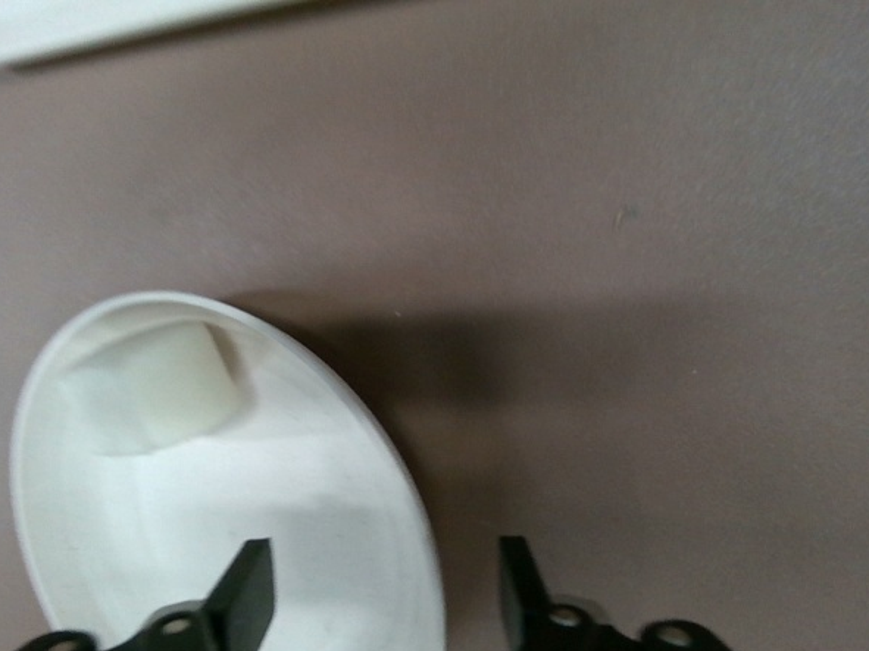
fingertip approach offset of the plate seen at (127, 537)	7.2 cm
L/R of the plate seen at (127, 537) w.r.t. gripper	Left
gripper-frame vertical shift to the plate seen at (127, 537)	2.5 cm down
